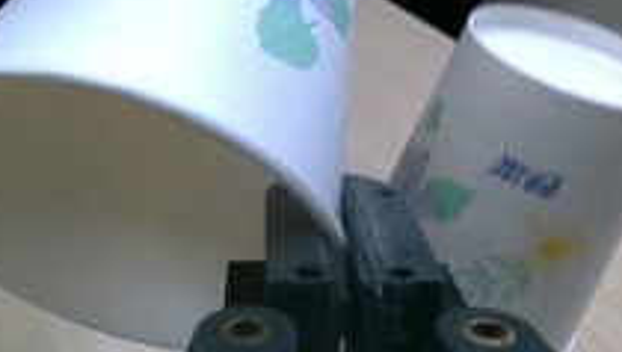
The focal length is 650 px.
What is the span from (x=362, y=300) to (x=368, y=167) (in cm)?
34.7

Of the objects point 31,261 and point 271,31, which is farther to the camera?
point 31,261

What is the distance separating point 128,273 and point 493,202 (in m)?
0.09

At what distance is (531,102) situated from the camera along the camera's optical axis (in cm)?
13.9

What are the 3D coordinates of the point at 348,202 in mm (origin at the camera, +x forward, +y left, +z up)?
(101, -6, -4)

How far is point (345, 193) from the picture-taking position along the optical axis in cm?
10.6

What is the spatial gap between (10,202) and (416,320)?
9.2cm

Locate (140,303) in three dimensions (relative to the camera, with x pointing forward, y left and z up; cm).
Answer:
(15.7, 4.2, -3.2)

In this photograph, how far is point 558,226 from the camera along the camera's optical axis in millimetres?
149

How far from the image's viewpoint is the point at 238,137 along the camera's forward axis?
80 mm

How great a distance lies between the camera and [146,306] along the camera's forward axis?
0.16 meters

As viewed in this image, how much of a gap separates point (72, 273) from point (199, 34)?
0.08 m

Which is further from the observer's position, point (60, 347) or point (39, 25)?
point (60, 347)

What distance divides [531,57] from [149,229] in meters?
0.10

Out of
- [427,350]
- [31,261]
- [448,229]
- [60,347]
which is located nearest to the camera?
[427,350]

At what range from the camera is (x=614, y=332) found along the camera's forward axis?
34.8cm

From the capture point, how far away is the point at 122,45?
81 millimetres

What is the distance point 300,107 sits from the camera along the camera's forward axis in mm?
92

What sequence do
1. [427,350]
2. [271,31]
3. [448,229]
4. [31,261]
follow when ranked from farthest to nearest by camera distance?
1. [448,229]
2. [31,261]
3. [271,31]
4. [427,350]

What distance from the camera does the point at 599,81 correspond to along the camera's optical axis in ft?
0.49

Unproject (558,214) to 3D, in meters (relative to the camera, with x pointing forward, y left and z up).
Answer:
(0.148, -0.055, -0.009)

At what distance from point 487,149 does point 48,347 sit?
0.20 m
